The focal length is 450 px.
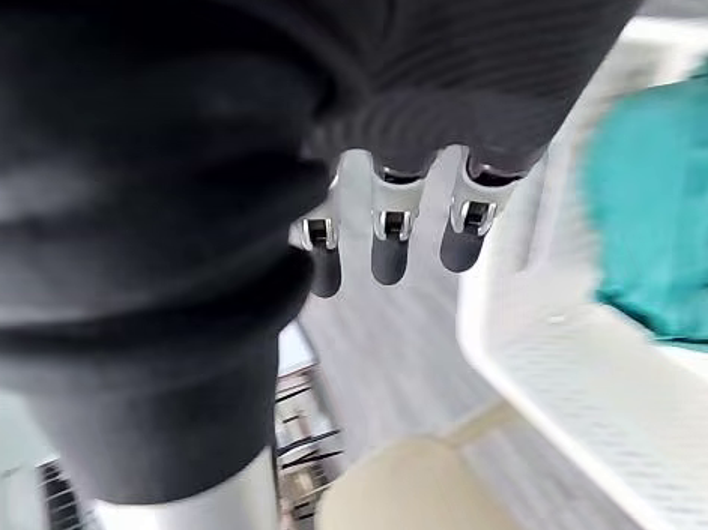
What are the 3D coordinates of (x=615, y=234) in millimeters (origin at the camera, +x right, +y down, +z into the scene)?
(180, -20, 310)

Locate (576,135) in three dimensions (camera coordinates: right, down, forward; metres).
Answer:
(0.150, -0.086, 0.312)

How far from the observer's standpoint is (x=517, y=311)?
1.268 feet

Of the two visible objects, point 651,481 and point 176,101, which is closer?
point 176,101

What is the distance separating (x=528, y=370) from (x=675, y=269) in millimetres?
142

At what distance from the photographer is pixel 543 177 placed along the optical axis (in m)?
0.323

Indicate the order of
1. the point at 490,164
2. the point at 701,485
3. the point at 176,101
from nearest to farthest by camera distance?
1. the point at 176,101
2. the point at 490,164
3. the point at 701,485

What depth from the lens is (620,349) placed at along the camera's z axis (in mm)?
351

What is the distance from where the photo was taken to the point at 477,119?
8.2 cm

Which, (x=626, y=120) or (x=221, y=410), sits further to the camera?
(x=626, y=120)

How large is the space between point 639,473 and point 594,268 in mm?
159

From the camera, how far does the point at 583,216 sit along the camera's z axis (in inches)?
13.40

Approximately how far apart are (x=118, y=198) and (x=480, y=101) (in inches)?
2.29

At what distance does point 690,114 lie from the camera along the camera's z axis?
0.822 feet

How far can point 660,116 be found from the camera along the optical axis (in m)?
0.263

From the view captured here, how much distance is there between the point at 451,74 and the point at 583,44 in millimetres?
20

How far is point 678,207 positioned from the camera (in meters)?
0.267

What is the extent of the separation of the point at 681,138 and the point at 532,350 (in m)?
0.197

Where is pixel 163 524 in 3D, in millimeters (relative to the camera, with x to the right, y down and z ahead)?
(-28, 38, 63)

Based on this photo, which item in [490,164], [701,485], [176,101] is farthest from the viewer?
[701,485]

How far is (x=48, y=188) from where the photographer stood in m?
0.043

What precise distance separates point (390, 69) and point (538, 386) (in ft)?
1.166
